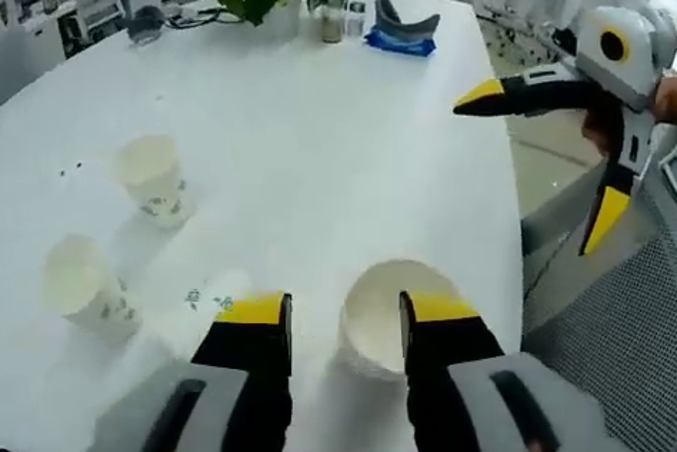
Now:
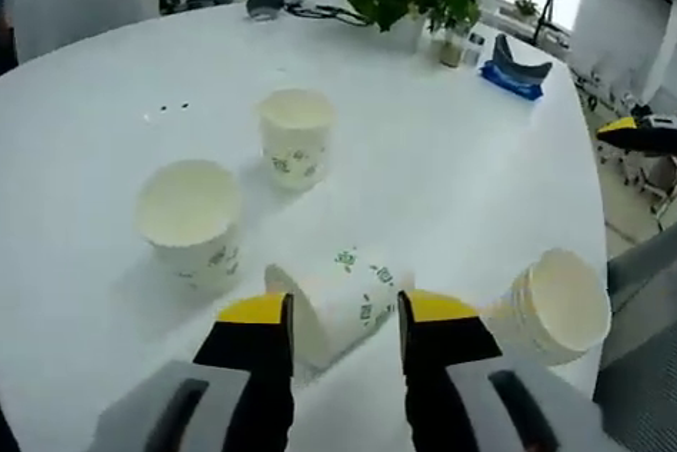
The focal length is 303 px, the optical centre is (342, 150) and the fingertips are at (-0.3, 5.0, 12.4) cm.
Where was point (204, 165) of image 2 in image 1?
[77, 236]
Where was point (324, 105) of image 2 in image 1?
[170, 147]
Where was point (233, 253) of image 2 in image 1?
[120, 305]
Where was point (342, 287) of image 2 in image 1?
[189, 323]
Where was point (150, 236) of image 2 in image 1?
[54, 307]
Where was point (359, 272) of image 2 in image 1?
[204, 307]
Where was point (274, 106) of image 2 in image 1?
[125, 163]
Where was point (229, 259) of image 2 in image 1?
[118, 310]
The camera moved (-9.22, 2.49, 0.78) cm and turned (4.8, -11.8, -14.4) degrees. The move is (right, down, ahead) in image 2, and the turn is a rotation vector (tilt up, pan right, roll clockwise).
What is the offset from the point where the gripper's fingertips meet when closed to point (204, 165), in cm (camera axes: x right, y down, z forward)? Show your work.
Same point in image 1: (77, 236)
Lens distortion: too large to triangulate
Depth ≈ 19.0 cm
Right of the camera ≈ -9.3 cm
Down from the camera ≈ 1.0 cm
Offset = (right, down, depth) - fingertips = (-9.3, 1.0, 19.0) - (-0.3, 5.0, 12.4) = (-9.0, -4.0, 6.6) cm
Between the fingers? no
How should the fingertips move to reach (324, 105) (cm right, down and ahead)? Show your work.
Same point in image 1: (170, 147)
Lens distortion: too large to triangulate
Depth ≈ 28.4 cm
Right of the camera = (x - centre x) × depth / focal length = (324 - 342) × 28.4 / 303 = -1.7 cm
Down from the camera = (y - centre y) × depth / focal length = (105 - 150) × 28.4 / 303 = -4.2 cm
Offset = (right, down, depth) - fingertips = (-1.7, -4.2, 28.4) - (-0.3, 5.0, 12.4) = (-1.4, -9.2, 16.0) cm
Between the fingers? no
